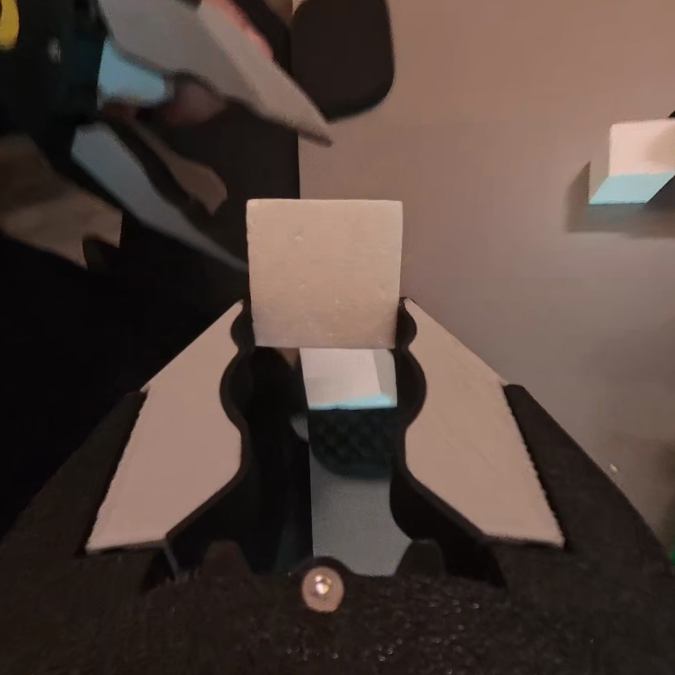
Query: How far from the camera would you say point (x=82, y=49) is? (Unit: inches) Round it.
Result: about 6 inches
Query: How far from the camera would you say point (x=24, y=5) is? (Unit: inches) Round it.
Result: about 6 inches
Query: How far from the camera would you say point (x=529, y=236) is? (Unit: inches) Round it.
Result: about 16 inches
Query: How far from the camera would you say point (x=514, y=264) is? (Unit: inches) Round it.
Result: about 16 inches
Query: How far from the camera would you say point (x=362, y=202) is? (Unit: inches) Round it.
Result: about 5 inches
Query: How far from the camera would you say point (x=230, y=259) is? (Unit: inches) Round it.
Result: about 7 inches
